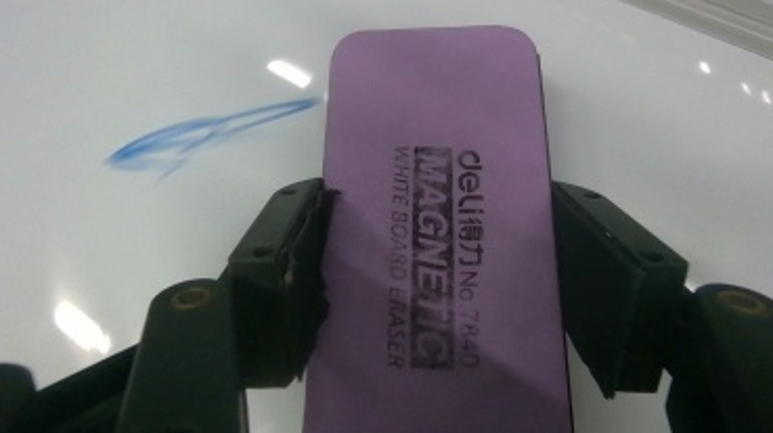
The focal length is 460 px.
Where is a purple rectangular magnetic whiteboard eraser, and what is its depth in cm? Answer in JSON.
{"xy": [436, 371], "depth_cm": 7.7}
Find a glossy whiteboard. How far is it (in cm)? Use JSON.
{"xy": [116, 40], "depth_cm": 15.1}
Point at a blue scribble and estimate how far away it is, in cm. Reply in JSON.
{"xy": [160, 151], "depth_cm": 13.7}
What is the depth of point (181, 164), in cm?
13.5
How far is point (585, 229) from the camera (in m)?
0.075
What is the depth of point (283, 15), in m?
0.150
